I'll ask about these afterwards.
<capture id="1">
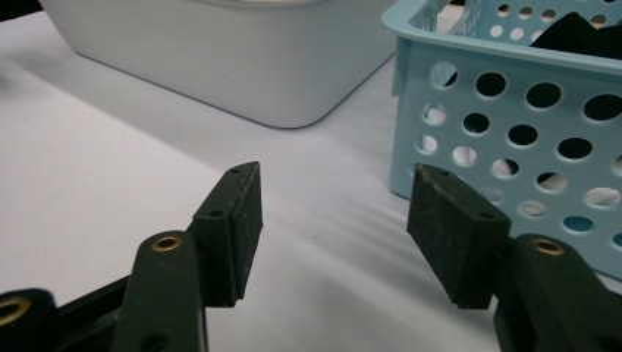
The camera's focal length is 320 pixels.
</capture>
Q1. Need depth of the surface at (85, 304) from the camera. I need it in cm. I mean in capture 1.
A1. 6.2 cm

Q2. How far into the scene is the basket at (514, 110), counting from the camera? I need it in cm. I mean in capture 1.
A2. 10.4 cm

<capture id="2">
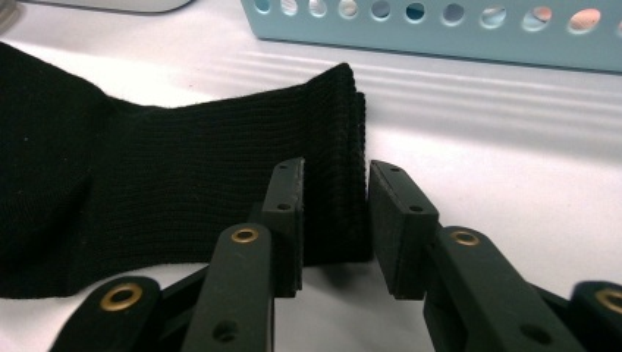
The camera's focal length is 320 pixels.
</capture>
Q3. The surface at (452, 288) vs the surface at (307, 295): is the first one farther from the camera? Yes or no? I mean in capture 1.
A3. No

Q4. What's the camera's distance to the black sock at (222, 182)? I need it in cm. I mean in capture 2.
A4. 11.3 cm

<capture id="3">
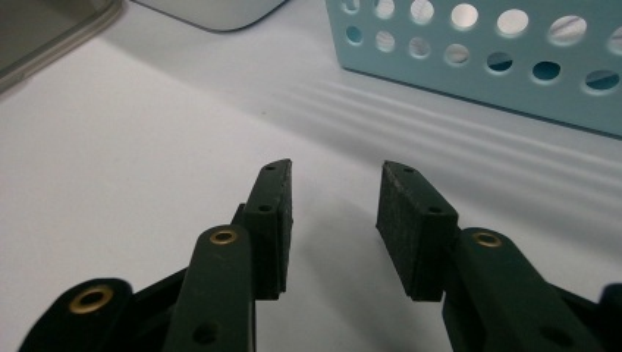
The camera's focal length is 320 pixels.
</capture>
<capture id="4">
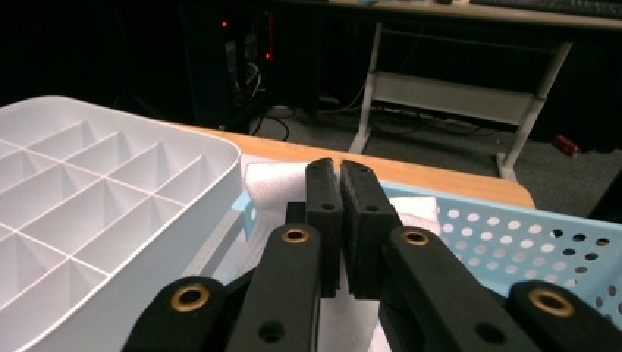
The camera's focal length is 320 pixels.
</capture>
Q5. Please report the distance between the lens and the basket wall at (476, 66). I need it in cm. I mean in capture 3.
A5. 12.0 cm

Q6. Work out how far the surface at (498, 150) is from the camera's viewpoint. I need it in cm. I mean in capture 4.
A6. 175.7 cm

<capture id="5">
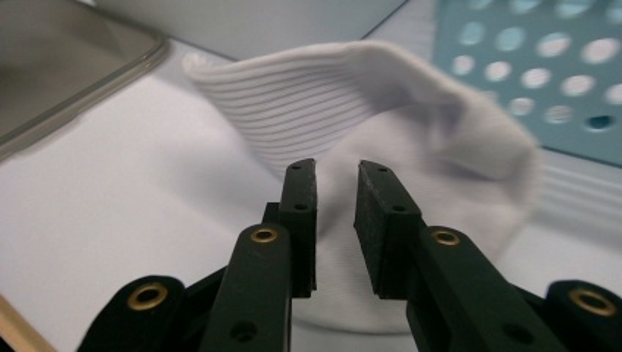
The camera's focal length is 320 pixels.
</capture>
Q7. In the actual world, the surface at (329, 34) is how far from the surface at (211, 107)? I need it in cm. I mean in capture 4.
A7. 79.4 cm

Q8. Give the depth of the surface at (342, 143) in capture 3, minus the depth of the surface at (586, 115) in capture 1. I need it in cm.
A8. 4.3 cm

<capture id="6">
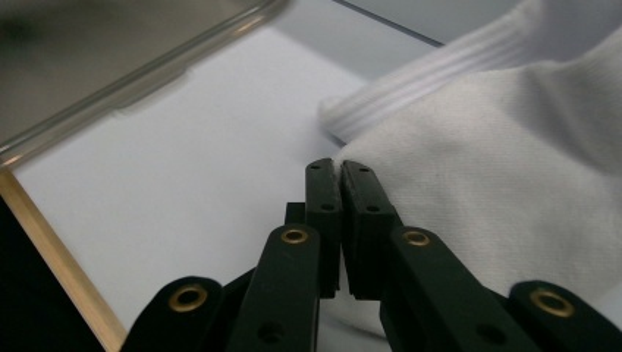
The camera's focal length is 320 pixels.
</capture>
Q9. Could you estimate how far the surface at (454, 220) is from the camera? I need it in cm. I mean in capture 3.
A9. 6.9 cm

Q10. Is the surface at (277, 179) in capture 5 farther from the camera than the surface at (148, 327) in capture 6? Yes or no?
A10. Yes

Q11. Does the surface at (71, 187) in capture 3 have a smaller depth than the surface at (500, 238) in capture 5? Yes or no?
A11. No

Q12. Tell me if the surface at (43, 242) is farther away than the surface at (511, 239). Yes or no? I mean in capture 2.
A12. Yes

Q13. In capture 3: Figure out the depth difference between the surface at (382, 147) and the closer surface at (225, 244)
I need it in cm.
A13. 6.7 cm

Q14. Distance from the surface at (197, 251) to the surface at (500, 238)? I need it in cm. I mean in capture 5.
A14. 12.2 cm

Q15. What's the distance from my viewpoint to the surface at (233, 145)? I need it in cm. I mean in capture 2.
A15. 12.2 cm

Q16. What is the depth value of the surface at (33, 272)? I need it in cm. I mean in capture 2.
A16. 11.5 cm

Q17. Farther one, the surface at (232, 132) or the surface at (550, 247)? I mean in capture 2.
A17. The surface at (232, 132)

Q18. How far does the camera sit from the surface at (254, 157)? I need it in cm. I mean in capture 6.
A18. 14.0 cm

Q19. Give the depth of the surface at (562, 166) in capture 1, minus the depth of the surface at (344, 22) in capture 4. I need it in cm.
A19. -166.2 cm

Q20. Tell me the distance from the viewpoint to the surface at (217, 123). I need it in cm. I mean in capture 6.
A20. 15.4 cm

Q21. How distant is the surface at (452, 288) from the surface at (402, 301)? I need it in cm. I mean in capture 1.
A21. 5.1 cm

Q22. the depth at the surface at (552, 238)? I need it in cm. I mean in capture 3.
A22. 10.0 cm

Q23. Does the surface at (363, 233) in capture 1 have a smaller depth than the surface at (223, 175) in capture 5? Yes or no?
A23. Yes

